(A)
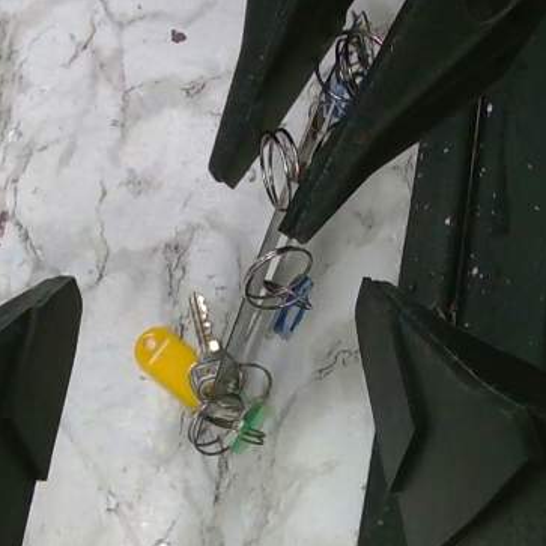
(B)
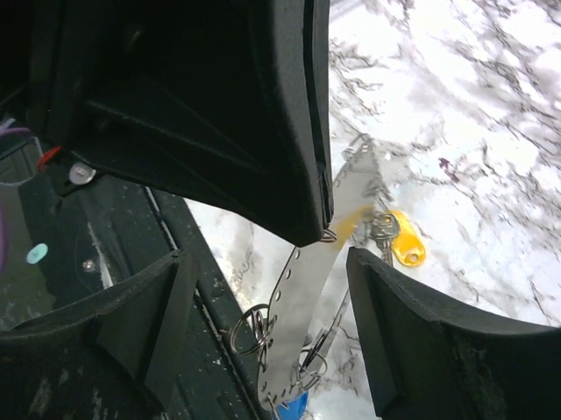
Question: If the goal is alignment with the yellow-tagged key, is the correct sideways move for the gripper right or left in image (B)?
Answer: right

